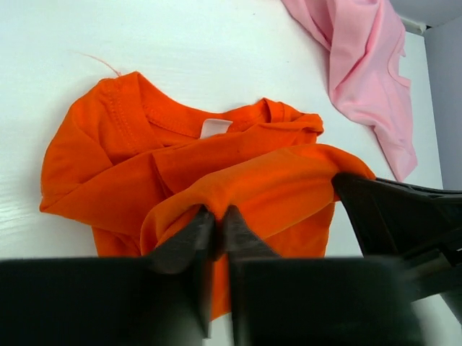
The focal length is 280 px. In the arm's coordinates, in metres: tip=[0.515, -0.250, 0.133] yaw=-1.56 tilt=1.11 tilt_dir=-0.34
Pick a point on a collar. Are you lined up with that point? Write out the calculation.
Collar: pixel (180, 119)
Where the gripper would land if lowered vertically: (150, 208)
Gap right in the picture ≈ 0.023 m
Gap up in the picture ≈ 0.082 m
Picture right, in the arm's axes = (cos(yaw), sin(yaw)) = (cos(-1.56), sin(-1.56)) = (0.011, -1.000)
Picture up, in the arm's axes = (-sin(yaw), cos(yaw)) = (1.000, 0.011)
Move = gap right · picture right + gap up · picture up = 0.023 · (0.011, -1.000) + 0.082 · (1.000, 0.011) = (0.082, -0.022) m
Target = tip + move = (0.515, -0.250) + (0.082, -0.022) = (0.597, -0.272) m
Distance to move = √(0.082² + (-0.022)²) = 0.085 m
Lined up (within 0.02 m)? 0.085 ≥ 0.02, so no
